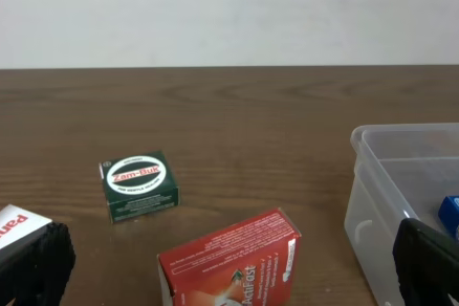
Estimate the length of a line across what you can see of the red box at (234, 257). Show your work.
Physical size ≈ 8.8 cm
Opposite edges: (158, 257), (296, 257)
Apparent size = 296 - 158 = 138 px
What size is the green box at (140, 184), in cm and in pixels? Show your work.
Physical size ≈ 6.1 cm
Opposite edges: (105, 193), (171, 177)
Apparent size = sqrt((171 - 105)^2 + (193 - 177)^2) = 68 px
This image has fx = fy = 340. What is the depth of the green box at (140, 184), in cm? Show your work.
Distance from the camera = focal length * physical size / apparent size = 340 * 6.1 / 68 = 30.5 cm
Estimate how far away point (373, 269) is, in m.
0.25
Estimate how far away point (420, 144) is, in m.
0.28
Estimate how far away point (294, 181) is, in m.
0.36
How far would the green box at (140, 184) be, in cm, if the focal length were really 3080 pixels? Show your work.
Distance from the camera = focal length * physical size / apparent size = 3080 * 6.1 / 68 = 276.3 cm
